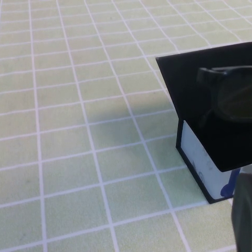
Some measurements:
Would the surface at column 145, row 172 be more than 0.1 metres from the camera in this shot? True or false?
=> true
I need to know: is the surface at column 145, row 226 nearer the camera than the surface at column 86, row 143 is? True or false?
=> true
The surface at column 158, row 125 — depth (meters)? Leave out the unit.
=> 0.325
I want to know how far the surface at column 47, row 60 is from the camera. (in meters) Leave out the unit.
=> 0.424
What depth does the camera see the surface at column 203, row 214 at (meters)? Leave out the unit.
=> 0.245
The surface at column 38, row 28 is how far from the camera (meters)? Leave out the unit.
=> 0.495
